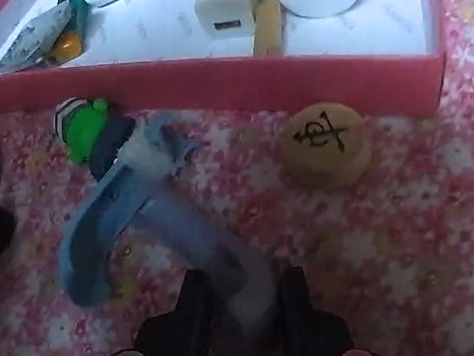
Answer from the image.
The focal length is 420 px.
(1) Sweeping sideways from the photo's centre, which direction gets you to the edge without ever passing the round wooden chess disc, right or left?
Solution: left
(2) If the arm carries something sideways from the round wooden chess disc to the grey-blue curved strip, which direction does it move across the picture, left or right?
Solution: left
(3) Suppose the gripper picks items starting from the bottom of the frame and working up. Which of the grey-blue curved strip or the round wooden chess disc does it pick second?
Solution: the round wooden chess disc
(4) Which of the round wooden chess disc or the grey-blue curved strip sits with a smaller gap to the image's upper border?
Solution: the round wooden chess disc
